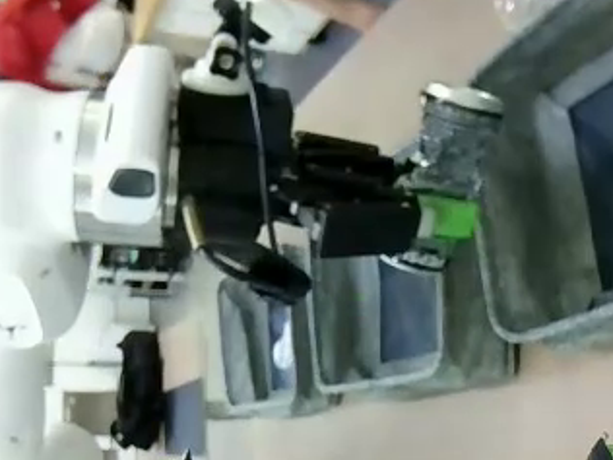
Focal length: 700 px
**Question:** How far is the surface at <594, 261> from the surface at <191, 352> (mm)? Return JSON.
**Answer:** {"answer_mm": 1819}

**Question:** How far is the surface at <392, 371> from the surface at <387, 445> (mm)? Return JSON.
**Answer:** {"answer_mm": 95}

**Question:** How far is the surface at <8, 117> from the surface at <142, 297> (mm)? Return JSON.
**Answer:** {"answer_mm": 6585}

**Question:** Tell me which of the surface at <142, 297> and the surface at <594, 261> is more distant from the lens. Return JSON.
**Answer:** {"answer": "surface at <142, 297>"}

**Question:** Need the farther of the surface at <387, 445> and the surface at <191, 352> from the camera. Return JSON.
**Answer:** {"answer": "surface at <191, 352>"}

